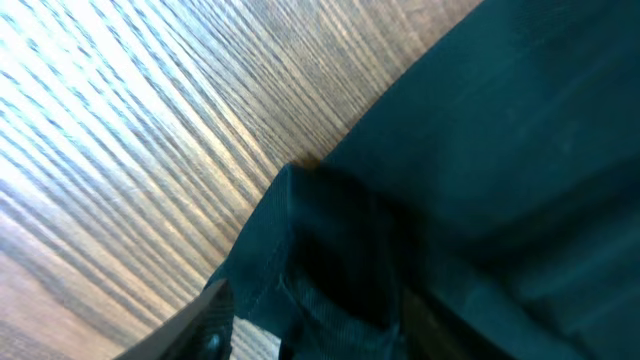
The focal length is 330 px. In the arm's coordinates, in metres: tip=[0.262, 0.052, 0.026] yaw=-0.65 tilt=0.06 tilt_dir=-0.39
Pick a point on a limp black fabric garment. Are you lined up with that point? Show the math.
Limp black fabric garment: pixel (465, 206)
Spot straight below the gripper: (314, 254)
Offset right in the picture ≈ 0.062 m
Offset up in the picture ≈ 0.006 m
Picture right, in the arm's axes = (cos(yaw), sin(yaw)) = (cos(-0.65), sin(-0.65)) = (0.796, -0.605)
Picture up, in the arm's axes = (-sin(yaw), cos(yaw)) = (0.605, 0.796)
Move = offset right × picture right + offset up × picture up = 0.062 × (0.796, -0.605) + 0.006 × (0.605, 0.796) = (0.053, -0.033) m
Target = tip + move = (0.262, 0.052) + (0.053, -0.033) = (0.315, 0.019) m
Distance to move = √(0.053² + (-0.033)²) = 0.062 m
Lined up (within 0.02 m)? 0.062 ≥ 0.02, so no
